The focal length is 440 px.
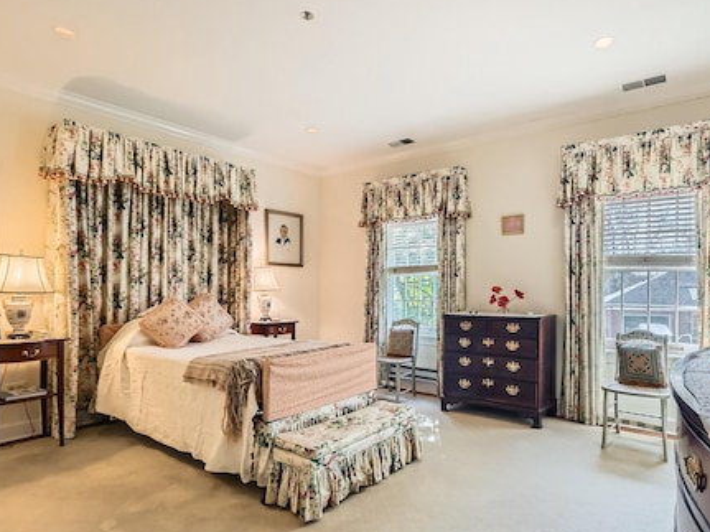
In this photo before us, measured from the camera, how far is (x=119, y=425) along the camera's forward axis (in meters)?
4.28

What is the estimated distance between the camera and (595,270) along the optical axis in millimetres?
3743

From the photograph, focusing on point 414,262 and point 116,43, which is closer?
point 116,43

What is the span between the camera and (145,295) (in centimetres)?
457

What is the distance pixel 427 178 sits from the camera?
5.00 m

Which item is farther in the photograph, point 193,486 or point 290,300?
point 290,300

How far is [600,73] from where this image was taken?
10.5 feet

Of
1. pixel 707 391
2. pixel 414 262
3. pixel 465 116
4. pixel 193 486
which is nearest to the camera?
pixel 707 391

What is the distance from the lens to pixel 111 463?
3.35 meters

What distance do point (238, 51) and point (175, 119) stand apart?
1624 mm

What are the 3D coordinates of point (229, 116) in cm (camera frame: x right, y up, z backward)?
(-114, 142, -451)

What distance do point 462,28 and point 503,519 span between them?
294 centimetres

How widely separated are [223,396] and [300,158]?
362cm

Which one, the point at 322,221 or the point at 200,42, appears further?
the point at 322,221

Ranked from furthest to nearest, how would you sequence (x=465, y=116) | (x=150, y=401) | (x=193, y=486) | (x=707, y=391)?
1. (x=465, y=116)
2. (x=150, y=401)
3. (x=193, y=486)
4. (x=707, y=391)

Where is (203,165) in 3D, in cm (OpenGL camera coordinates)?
(-150, 102, -486)

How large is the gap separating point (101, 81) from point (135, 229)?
4.21 ft

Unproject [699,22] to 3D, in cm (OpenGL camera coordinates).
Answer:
(215, 152, -253)

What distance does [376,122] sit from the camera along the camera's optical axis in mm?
4475

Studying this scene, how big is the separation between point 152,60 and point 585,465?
424cm

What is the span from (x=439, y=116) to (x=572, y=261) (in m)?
1.87

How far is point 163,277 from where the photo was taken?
471 centimetres

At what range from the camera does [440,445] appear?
11.1 feet
